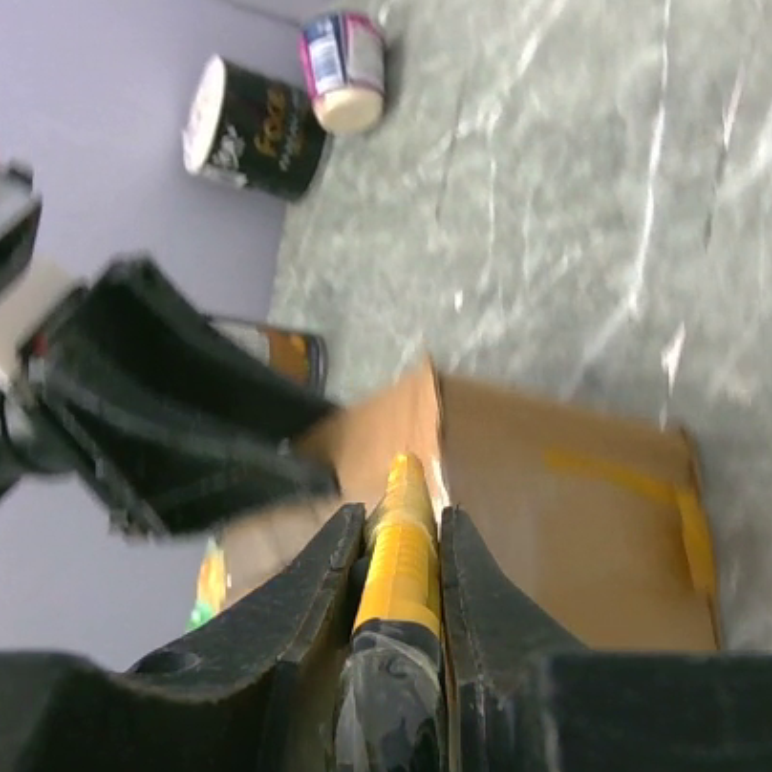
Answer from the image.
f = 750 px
If a curtain were drawn across the photo starting from the right edge, would the box at [581, 501] be hidden before the centre is?
Options: no | yes
yes
In a vertically flipped version of this photo, is the box at [581, 501] on the right or left?
Options: left | right
right
